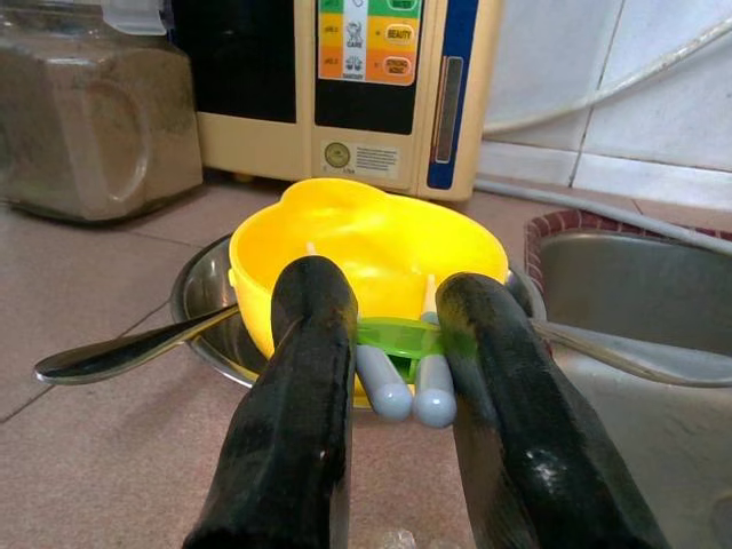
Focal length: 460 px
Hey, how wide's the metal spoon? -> Roughly 0.011 m.
